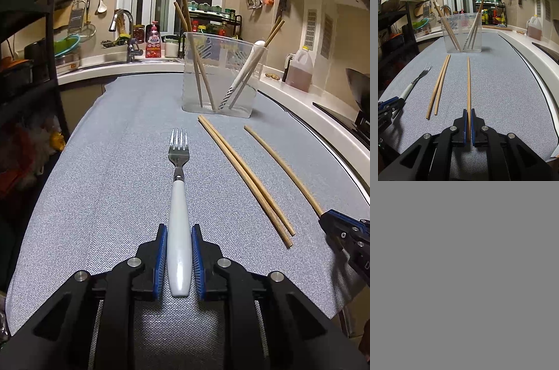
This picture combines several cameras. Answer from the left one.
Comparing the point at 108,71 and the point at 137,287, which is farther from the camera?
the point at 108,71

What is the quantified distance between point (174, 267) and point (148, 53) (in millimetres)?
1268

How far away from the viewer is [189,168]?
19.1 cm

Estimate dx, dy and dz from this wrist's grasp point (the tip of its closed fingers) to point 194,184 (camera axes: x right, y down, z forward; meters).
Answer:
(0.014, -0.036, 0.044)

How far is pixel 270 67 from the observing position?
719mm

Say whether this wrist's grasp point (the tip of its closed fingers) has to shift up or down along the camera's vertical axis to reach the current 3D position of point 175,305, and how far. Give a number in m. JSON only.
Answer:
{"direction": "down", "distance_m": 0.043}

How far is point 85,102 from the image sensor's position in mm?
647

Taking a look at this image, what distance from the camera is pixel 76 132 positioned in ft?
0.810

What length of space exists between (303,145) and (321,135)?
0.303ft

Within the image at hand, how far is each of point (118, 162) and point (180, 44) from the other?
3.844ft

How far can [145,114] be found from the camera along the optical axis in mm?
292

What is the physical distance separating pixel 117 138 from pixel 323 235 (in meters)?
0.284

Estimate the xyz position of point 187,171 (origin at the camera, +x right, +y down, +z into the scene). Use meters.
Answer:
(0.003, -0.014, 0.187)

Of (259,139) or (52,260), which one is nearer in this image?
(52,260)

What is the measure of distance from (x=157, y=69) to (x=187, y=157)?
620 mm

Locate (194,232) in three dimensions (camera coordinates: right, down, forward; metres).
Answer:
(0.006, 0.032, 0.115)

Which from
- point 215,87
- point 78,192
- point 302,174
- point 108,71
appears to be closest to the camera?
point 78,192

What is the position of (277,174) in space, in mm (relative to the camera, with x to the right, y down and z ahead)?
(116, -13, 198)

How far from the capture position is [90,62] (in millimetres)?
908

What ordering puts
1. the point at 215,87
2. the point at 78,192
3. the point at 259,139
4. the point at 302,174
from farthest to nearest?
the point at 215,87
the point at 259,139
the point at 302,174
the point at 78,192

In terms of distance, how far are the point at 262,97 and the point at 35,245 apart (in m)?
0.610

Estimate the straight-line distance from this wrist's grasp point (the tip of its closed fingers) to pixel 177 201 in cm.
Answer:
2.6

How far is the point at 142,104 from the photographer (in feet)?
1.086

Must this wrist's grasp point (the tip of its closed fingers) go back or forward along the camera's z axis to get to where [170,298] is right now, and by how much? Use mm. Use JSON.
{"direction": "back", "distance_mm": 34}

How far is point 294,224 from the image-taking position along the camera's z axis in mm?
145

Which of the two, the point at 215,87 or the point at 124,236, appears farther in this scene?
the point at 215,87

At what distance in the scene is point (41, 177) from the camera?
579mm
